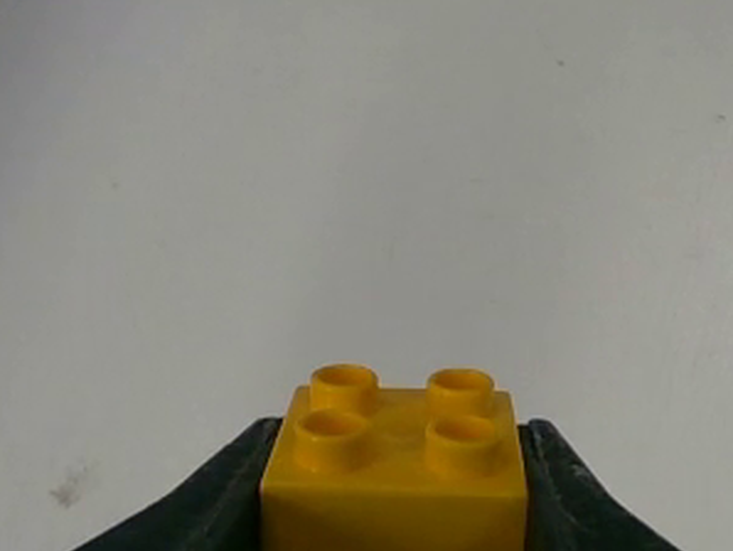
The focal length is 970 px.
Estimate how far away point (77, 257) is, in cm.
44.0
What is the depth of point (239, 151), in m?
0.425
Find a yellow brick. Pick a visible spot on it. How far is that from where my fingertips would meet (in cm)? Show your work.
Where the fingertips would meet: at (394, 444), depth: about 14.9 cm
Yellow brick: at (394, 490), depth: about 11.0 cm
Forward = object depth - fingertip depth = 11.0 - 14.9 = -3.9 cm
Right of the fingertips: about 0.1 cm
Down from the fingertips: about 0.1 cm
Total distance = sqrt(forward^2 + right^2 + down^2) = sqrt((-3.9)^2 + 0.1^2 + 0.1^2) = 3.9 cm
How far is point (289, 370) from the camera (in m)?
0.386
